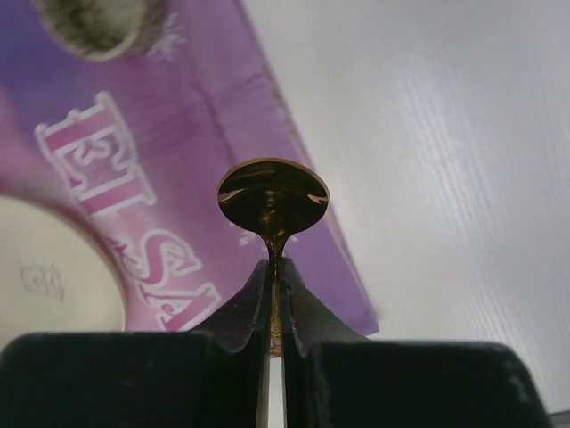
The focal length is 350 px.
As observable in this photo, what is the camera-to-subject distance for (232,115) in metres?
0.26

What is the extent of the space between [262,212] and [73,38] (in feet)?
0.64

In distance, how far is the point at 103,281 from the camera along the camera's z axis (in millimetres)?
332

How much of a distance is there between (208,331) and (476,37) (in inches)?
9.84

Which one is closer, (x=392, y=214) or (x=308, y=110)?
(x=308, y=110)

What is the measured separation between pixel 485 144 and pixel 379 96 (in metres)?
0.08

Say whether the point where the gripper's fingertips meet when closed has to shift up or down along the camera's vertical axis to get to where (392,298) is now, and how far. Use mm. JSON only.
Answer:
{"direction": "down", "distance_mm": 51}

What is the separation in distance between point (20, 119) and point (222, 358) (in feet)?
1.12

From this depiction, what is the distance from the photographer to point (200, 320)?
336 mm

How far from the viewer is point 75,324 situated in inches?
14.20

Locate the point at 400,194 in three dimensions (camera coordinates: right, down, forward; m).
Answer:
(0.089, -0.017, 0.270)

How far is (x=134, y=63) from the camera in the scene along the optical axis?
0.26m

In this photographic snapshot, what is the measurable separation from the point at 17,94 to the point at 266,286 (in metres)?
0.30

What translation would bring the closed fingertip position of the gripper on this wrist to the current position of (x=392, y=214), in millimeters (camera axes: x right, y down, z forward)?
(89, -22, 127)

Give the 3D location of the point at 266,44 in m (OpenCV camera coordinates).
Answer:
(-0.013, -0.121, 0.243)

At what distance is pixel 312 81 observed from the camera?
248 mm

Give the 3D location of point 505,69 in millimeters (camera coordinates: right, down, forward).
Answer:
(147, -98, 229)

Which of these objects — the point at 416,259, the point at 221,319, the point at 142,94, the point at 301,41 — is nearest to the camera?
the point at 221,319

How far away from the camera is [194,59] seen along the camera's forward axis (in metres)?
0.25

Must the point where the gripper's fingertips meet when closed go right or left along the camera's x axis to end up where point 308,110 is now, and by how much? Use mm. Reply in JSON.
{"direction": "right", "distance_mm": 21}

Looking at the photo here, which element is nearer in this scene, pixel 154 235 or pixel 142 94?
pixel 142 94

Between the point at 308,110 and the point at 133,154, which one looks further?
the point at 133,154

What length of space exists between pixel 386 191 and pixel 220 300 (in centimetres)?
17.9

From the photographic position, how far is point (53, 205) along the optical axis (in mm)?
308

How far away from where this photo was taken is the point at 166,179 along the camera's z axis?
0.29 meters

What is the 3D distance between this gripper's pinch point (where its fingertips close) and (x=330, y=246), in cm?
14.7

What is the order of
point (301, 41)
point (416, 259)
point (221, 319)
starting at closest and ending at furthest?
1. point (221, 319)
2. point (301, 41)
3. point (416, 259)
